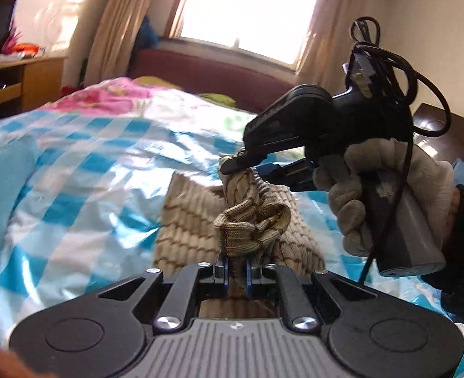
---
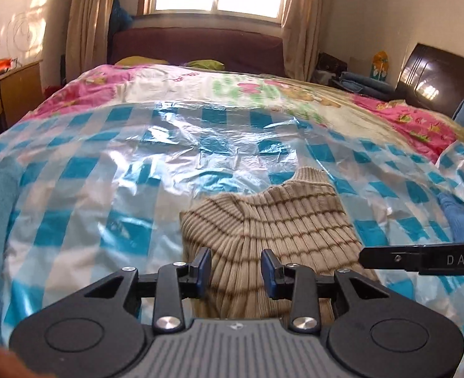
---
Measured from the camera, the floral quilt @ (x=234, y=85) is 870mm away.
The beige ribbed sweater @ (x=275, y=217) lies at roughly 257mm from the camera.
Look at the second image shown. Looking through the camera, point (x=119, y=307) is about 61mm away.
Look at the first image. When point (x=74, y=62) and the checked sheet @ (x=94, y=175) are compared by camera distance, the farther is point (x=74, y=62).
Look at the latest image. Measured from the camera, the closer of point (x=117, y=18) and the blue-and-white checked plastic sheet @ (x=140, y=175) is the blue-and-white checked plastic sheet @ (x=140, y=175).
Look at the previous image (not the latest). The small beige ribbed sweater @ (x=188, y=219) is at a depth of 283mm.
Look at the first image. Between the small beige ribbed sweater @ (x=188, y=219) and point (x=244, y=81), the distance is 2053mm.
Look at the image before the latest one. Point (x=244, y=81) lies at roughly 2041mm from the camera.
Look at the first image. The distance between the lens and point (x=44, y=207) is 237mm.
